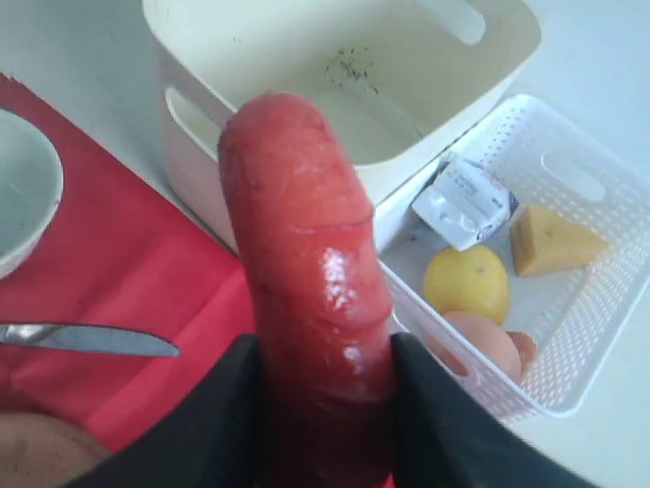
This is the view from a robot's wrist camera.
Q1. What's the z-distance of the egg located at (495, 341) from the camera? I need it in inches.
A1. 12.2 inches.

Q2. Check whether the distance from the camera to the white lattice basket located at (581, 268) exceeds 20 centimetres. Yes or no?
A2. Yes.

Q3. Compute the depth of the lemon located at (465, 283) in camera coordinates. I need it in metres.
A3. 0.344 metres.

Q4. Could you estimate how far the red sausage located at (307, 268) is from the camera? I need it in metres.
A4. 0.090 metres.

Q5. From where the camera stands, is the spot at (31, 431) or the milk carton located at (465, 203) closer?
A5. The spot at (31, 431).

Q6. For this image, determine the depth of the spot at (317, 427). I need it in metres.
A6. 0.091 metres.

